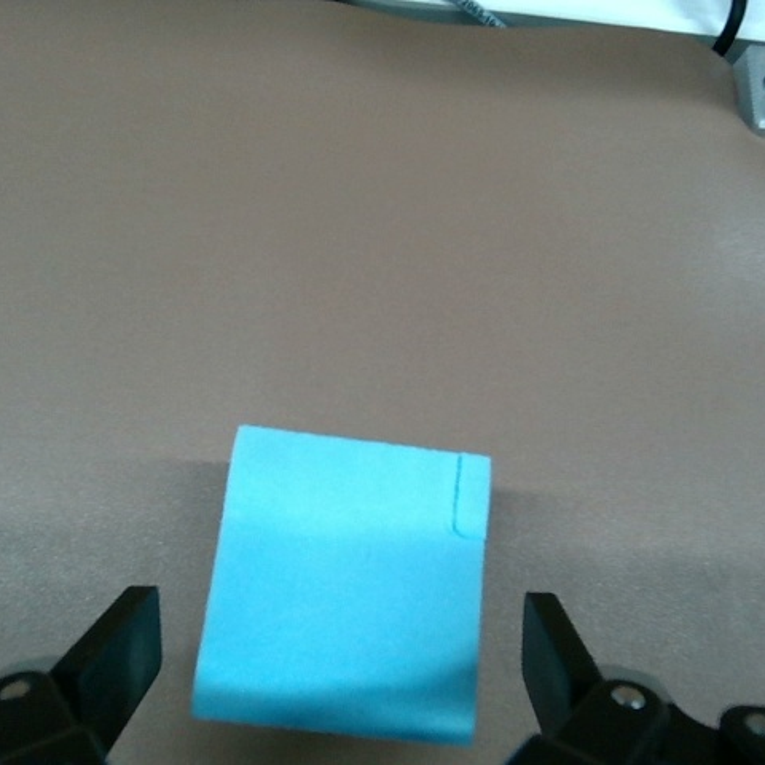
The light blue block has a width of 6 cm.
